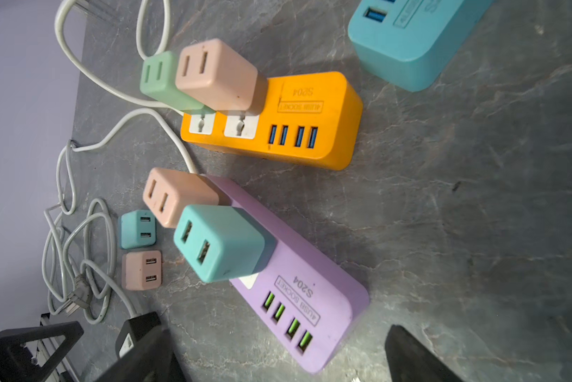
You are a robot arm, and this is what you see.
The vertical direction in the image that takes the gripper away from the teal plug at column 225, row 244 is down.
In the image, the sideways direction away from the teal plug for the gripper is right.
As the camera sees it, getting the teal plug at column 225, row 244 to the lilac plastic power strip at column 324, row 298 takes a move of 51 mm right, 30 mm down and 13 mm forward.
